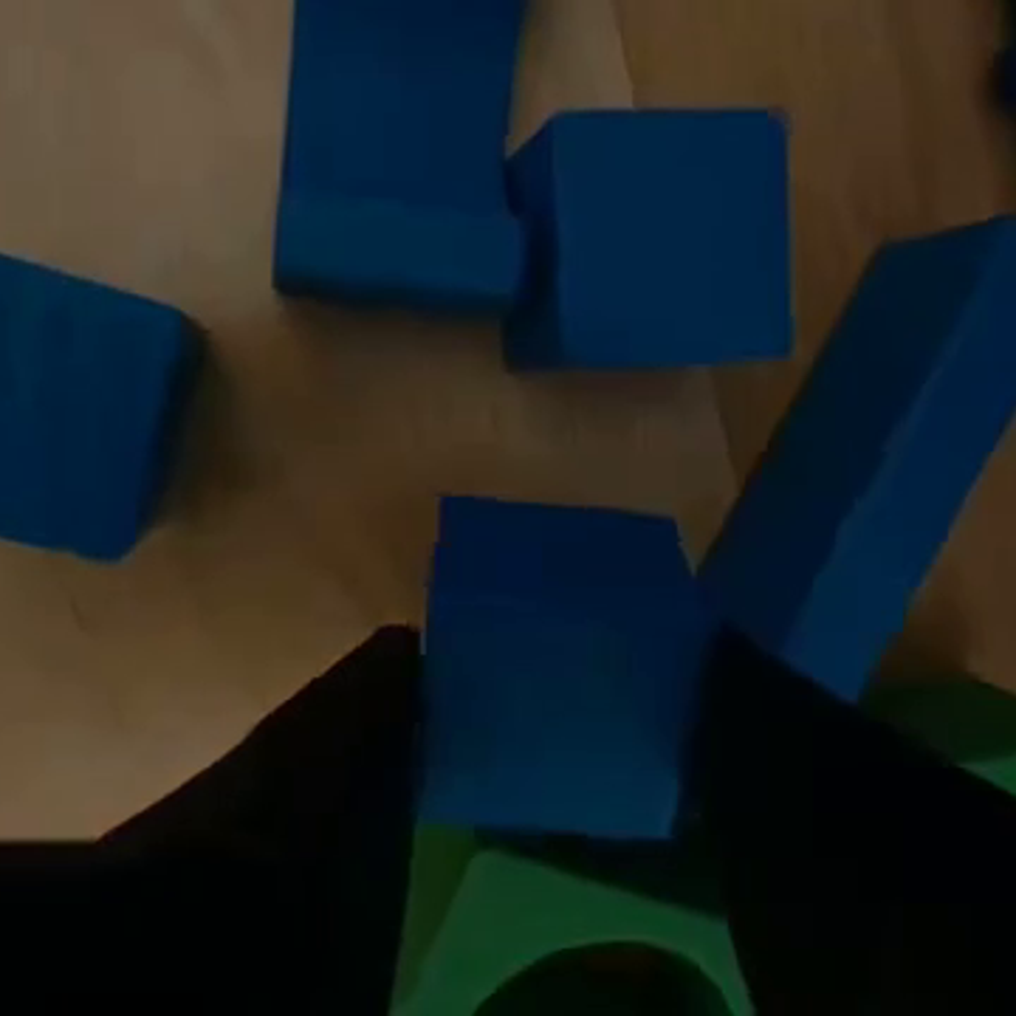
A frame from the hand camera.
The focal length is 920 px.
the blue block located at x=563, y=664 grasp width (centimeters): 3
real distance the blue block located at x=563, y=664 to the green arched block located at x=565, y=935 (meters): 0.05
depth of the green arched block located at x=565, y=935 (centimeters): 12
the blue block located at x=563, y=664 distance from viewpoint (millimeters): 92
